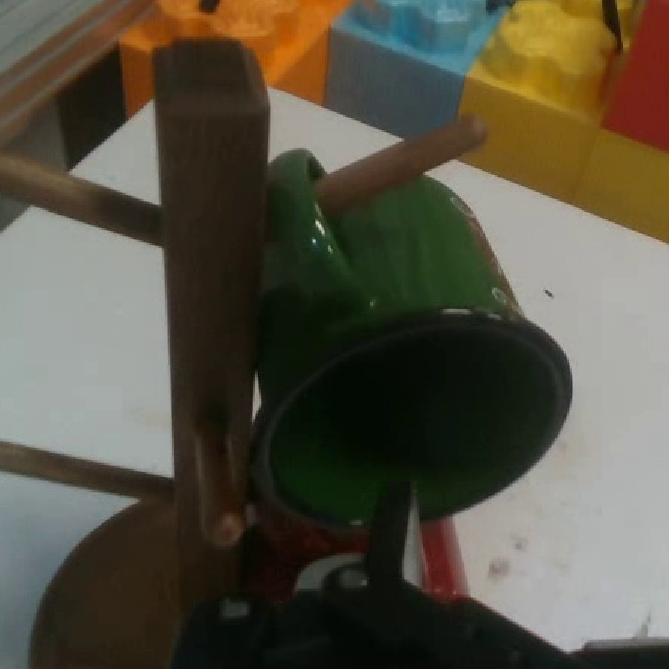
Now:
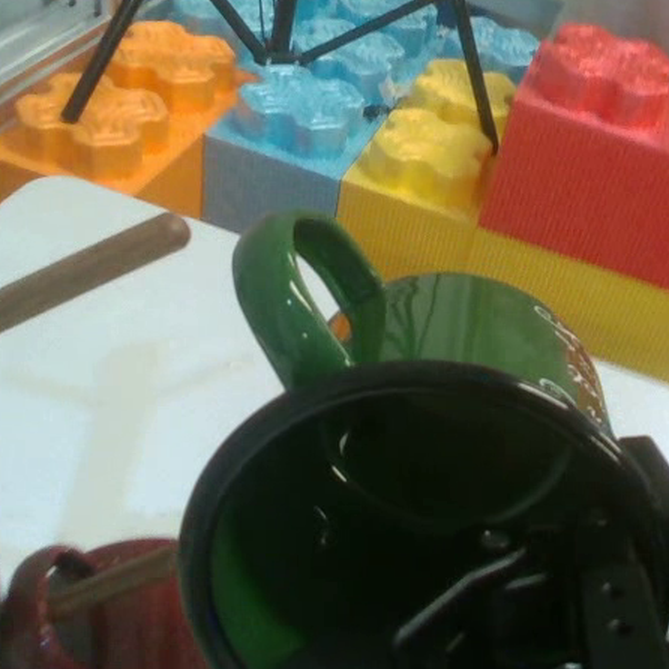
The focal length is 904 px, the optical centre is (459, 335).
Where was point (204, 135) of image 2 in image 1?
[331, 27]
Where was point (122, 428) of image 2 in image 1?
hidden
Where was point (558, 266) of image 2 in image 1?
out of view
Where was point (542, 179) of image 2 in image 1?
out of view
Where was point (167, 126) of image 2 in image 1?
[297, 18]
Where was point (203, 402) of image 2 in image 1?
hidden
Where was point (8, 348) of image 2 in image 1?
hidden
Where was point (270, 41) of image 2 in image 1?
out of view
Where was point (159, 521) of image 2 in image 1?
hidden
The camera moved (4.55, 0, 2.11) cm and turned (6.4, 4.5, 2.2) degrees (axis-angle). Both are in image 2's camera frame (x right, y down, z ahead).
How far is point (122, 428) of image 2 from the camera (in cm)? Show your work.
Same point in image 1: hidden, so can't triangulate
Estimated depth ≈ 53.3 cm
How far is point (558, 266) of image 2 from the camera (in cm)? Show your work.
Same point in image 1: out of view, so can't triangulate
Estimated depth ≈ 95.1 cm
